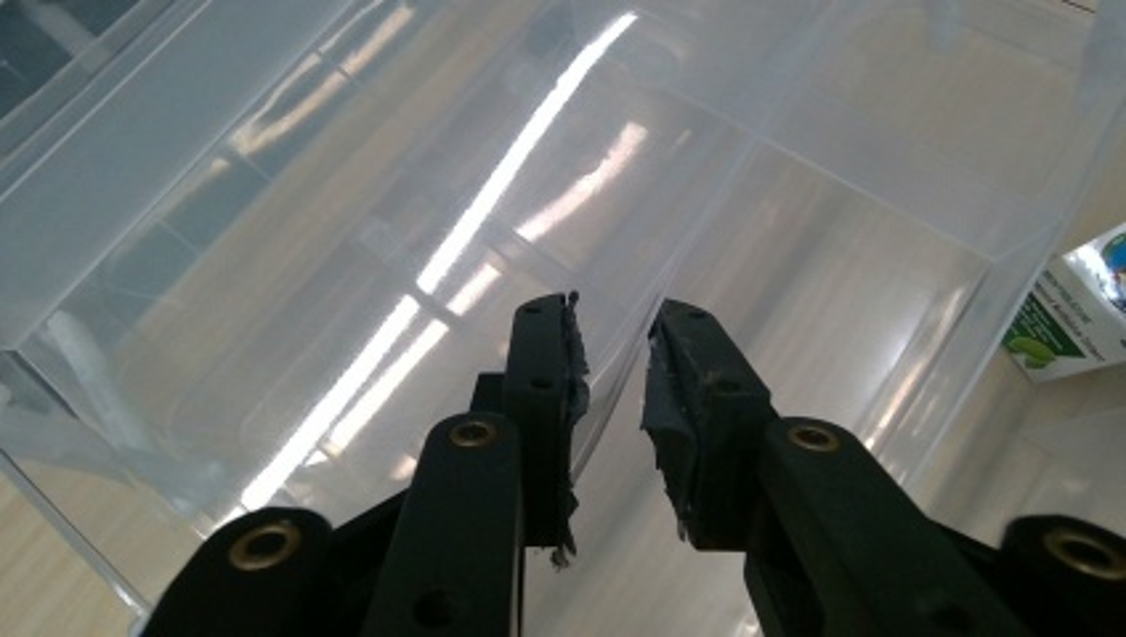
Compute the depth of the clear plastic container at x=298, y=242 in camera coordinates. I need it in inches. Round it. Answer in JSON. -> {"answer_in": 12}
